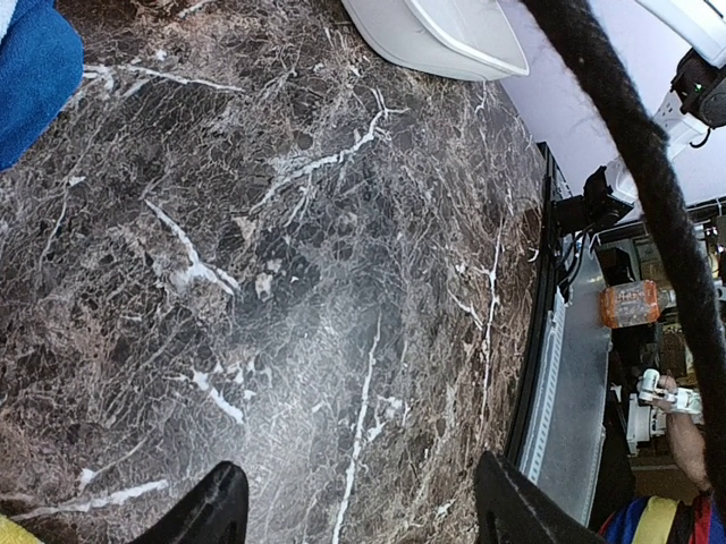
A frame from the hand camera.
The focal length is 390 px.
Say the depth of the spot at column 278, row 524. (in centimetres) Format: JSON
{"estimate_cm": 19.4}

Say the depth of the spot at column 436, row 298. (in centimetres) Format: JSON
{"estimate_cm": 33.8}

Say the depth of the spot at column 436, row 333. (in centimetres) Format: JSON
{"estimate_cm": 33.0}

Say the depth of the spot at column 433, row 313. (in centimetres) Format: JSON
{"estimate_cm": 33.3}

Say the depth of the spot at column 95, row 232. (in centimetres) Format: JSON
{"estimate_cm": 16.0}

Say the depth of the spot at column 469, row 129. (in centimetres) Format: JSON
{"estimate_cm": 46.4}

